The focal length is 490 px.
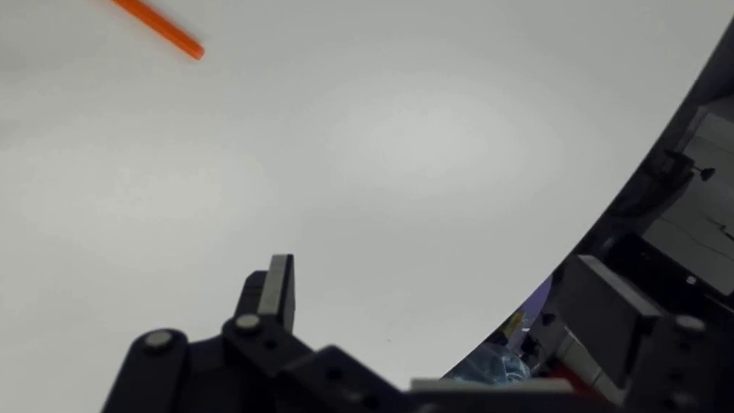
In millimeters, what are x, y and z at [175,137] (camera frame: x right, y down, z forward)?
(-116, -42, 288)

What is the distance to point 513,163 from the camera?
52.0 centimetres

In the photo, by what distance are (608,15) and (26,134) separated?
0.47 m

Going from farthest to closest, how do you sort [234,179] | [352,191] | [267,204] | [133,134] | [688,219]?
1. [688,219]
2. [352,191]
3. [267,204]
4. [234,179]
5. [133,134]

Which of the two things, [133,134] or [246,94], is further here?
[246,94]

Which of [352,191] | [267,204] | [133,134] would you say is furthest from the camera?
[352,191]

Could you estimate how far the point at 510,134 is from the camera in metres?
0.48

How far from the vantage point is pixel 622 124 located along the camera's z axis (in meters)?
0.60

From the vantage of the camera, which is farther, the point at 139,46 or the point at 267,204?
the point at 267,204

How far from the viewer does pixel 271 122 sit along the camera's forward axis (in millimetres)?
321

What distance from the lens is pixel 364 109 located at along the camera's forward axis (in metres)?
0.36

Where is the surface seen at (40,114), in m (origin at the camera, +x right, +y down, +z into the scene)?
(-0.166, -0.047, 0.238)

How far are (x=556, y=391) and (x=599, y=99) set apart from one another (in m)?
0.51

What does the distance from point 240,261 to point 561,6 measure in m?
0.33

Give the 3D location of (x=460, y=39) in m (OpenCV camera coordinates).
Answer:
(0.069, -0.125, 0.375)

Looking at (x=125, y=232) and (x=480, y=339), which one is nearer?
(x=125, y=232)

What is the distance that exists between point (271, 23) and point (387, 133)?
0.452ft

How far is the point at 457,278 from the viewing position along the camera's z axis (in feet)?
1.99

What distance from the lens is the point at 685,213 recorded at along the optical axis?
2.44m

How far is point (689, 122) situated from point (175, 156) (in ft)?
8.76

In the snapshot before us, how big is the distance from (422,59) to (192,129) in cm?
17.4

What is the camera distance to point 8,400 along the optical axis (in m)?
0.33

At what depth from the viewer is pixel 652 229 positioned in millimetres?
2548
